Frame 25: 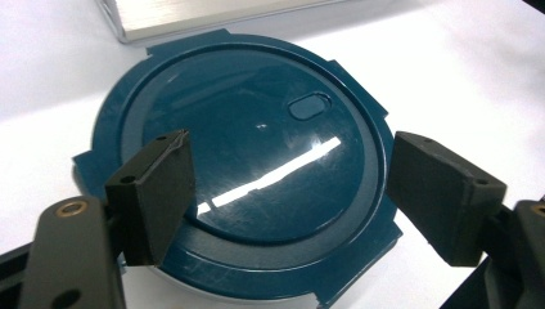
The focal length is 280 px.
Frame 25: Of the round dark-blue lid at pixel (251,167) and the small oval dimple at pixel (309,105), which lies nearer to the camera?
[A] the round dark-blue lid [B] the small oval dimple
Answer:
A
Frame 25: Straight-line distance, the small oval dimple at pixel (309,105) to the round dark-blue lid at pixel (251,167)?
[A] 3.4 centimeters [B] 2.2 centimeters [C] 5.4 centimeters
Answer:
C
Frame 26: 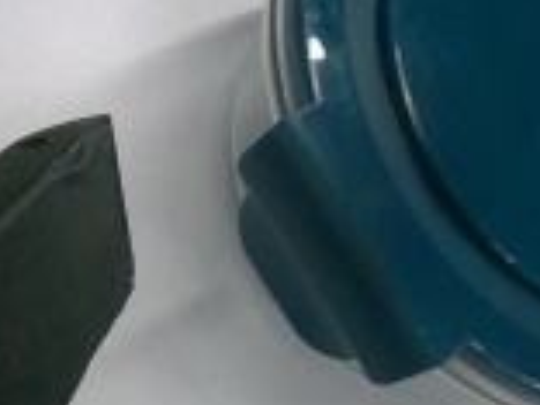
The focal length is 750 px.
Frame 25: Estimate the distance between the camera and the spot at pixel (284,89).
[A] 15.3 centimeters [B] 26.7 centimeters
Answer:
A
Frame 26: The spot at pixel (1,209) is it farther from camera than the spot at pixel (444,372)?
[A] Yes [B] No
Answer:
B
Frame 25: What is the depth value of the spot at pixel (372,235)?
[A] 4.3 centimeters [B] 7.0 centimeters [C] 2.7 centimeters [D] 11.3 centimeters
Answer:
D
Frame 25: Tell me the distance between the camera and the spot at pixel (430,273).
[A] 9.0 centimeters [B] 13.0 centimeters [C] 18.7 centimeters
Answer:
C
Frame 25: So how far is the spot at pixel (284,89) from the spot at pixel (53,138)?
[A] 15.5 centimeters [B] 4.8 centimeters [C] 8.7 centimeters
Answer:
A
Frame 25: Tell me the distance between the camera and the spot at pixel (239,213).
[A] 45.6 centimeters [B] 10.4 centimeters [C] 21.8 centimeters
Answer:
B
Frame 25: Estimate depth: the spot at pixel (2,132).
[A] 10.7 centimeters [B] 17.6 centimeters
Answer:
B
